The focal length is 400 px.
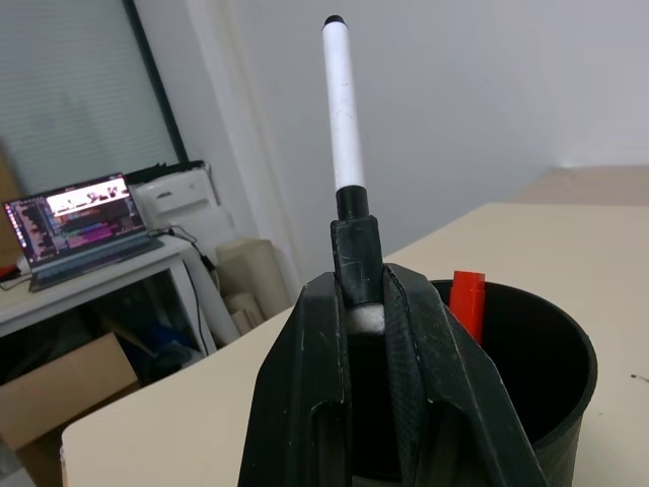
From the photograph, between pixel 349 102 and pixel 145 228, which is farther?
pixel 145 228

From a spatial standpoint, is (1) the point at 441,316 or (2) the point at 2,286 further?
(2) the point at 2,286

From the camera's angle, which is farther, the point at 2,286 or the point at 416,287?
the point at 2,286

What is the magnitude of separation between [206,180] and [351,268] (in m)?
1.465

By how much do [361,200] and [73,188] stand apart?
4.140 feet

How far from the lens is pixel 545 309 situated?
0.153 meters

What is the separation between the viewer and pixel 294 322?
7.4 centimetres

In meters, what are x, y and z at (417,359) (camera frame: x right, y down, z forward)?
(0.015, 0.018, 0.064)

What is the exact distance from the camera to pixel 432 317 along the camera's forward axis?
0.237ft

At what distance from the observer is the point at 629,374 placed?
9.49 inches

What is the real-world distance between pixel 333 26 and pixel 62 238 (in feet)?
4.078

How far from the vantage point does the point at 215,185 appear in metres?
1.491

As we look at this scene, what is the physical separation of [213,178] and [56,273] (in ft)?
2.057

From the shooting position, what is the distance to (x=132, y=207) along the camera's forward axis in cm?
120.3

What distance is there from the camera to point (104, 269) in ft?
3.222

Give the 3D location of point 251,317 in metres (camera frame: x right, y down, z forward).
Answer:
(-0.252, 0.248, 1.388)

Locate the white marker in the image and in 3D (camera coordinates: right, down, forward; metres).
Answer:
(344, 111), at (0.005, -0.036, 0.107)

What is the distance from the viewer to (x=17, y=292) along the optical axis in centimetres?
98.1
